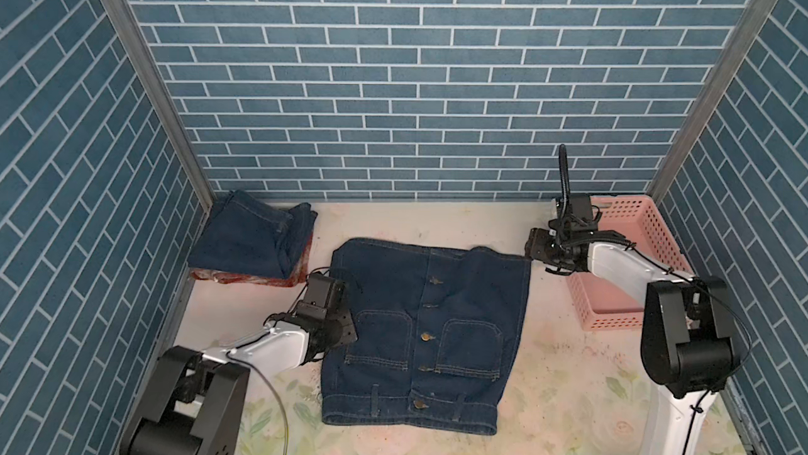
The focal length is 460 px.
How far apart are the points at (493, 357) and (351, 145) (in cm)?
60.4
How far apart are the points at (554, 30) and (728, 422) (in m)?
0.828
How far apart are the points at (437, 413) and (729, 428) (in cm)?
55.1
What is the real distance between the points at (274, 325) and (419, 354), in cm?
39.3
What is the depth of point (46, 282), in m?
0.711
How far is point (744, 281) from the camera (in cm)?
93.4
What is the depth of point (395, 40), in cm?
93.9
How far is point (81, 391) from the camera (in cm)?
78.4
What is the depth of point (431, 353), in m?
0.950
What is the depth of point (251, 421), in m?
0.870
